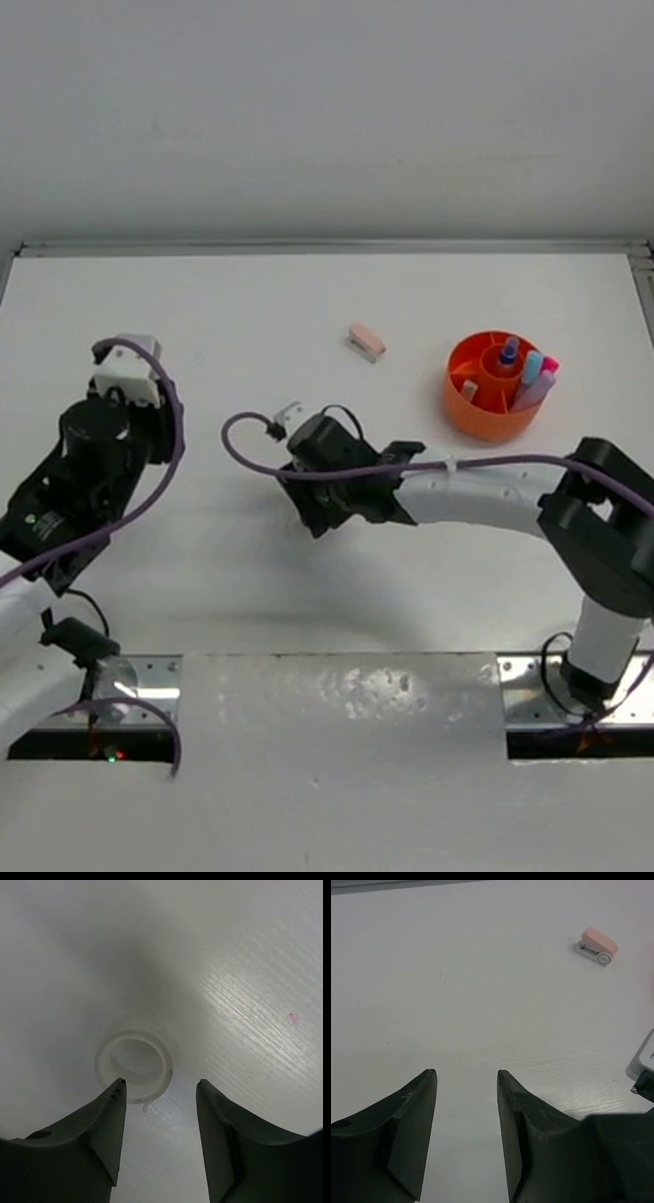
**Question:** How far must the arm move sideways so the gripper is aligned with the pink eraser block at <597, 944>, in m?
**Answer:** 0.206 m right

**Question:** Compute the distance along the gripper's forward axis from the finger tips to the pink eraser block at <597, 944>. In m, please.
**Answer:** 0.317 m

